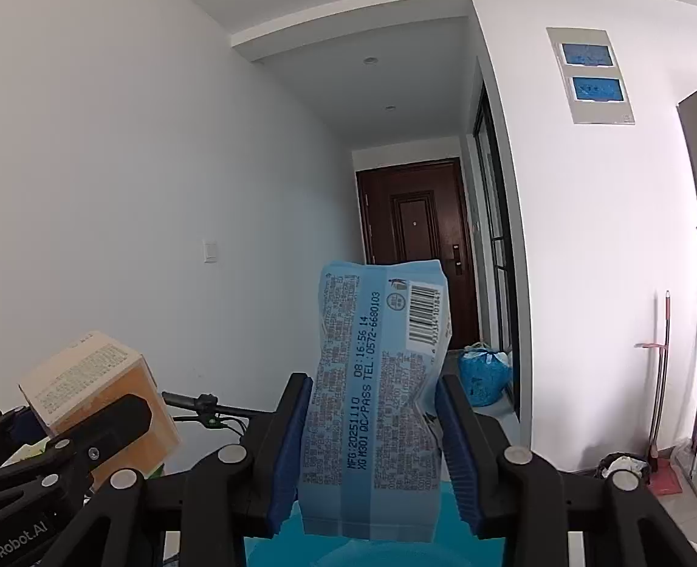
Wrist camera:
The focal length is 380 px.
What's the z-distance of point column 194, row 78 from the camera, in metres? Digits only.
1.37
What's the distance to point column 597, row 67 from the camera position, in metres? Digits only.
1.20
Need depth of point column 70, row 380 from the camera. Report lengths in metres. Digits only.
0.13
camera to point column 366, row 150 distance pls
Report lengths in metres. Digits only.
4.29
